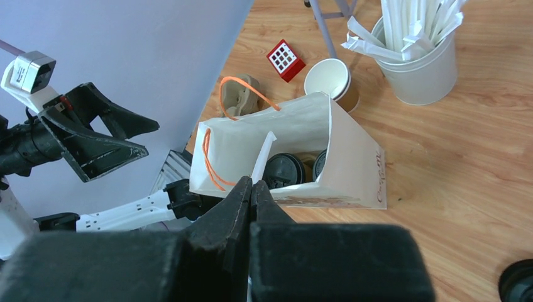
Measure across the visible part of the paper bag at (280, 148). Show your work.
Physical size ≈ 32.8 cm
Edge pixels: (195, 146), (383, 151)
Apparent size = √((383 - 195)² + (151 - 146)²) = 188 px
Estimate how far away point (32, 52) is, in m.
0.328
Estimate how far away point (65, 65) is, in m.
0.656
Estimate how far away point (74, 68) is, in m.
0.670
